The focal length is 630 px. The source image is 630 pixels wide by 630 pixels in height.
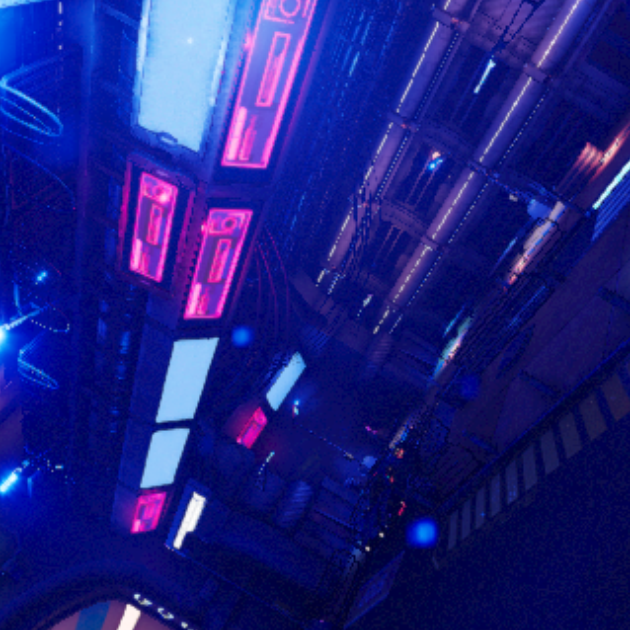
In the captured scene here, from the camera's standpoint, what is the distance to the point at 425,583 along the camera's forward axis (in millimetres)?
16378

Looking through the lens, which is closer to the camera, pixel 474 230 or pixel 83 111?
pixel 83 111

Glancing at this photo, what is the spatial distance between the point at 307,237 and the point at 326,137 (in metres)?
10.6

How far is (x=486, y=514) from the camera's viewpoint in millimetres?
15250

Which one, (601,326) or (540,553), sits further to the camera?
(601,326)

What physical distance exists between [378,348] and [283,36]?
27639 mm

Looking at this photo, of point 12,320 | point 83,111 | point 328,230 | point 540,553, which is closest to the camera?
point 540,553

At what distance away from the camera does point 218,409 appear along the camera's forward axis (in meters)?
21.5

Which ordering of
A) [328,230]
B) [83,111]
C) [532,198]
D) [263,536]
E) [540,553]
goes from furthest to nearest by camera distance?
1. [328,230]
2. [532,198]
3. [263,536]
4. [83,111]
5. [540,553]

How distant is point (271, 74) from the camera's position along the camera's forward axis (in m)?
13.2

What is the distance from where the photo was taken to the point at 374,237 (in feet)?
127

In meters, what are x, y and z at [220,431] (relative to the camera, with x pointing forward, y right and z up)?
(31.19, -4.76, -6.01)

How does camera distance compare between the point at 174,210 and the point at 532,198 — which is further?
the point at 532,198

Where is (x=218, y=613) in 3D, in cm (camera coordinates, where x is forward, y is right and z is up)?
(2670, -438, -1352)

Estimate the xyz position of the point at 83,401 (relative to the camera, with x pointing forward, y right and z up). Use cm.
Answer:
(2225, -819, -321)

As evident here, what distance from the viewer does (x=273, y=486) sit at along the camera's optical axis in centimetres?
3039

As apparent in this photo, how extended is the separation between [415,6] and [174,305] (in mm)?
20729

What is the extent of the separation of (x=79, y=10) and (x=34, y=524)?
66.4ft

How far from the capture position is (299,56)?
13.1 metres

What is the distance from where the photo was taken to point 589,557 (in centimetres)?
966

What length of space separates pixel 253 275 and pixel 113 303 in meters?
15.7

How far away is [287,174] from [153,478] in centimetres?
1387

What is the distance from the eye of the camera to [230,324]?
61.8ft
